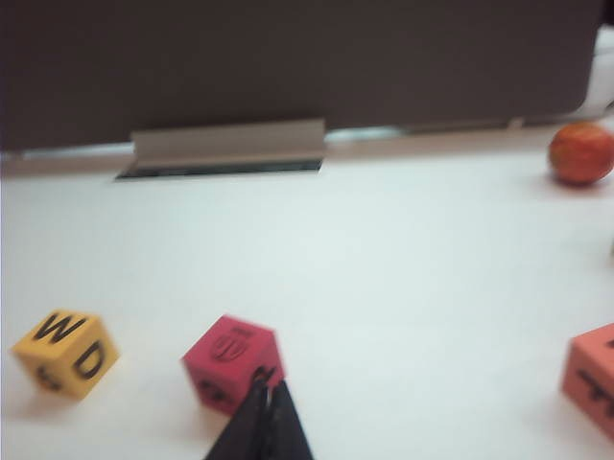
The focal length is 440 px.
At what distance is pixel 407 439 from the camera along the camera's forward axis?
0.30 m

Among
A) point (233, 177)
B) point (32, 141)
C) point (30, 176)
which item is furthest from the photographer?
point (32, 141)

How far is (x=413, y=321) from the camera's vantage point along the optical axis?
1.275 ft

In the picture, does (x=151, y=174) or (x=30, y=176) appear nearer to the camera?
(x=151, y=174)

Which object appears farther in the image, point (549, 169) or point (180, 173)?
point (180, 173)

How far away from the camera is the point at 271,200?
2.061ft

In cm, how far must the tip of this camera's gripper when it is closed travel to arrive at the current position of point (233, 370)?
21.8

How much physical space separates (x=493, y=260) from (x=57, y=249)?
0.54 m

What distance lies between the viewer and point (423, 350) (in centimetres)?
35.9

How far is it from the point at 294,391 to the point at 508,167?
1.509 feet

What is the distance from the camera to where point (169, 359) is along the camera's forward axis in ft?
1.27

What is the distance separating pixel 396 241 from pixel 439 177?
0.17m

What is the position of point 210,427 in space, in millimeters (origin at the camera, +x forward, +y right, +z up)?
(323, -75, -147)

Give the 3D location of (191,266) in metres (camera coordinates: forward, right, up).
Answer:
(0.508, -0.141, -0.045)

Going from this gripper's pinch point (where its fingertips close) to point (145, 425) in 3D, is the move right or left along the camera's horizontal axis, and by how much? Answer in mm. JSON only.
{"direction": "left", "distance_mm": 118}

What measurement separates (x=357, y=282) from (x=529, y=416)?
0.631 feet

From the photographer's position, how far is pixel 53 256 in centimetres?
57.2

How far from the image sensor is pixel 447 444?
290mm

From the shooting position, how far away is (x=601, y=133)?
51.8 centimetres

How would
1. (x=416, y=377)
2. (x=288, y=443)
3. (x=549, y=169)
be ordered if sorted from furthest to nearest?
(x=549, y=169) → (x=416, y=377) → (x=288, y=443)

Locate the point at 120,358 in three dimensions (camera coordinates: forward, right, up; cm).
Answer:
(39.6, -17.3, -11.8)

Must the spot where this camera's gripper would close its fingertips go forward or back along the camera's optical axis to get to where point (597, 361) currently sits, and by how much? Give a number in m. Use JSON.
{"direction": "forward", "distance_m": 0.175}

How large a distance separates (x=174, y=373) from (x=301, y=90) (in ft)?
1.73

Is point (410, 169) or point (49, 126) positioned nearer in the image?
point (410, 169)

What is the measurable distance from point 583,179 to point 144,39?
2.284 ft

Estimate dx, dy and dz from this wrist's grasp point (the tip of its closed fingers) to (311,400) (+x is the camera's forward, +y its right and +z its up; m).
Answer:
(0.236, 0.008, -0.093)

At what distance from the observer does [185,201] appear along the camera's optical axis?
26.08 inches
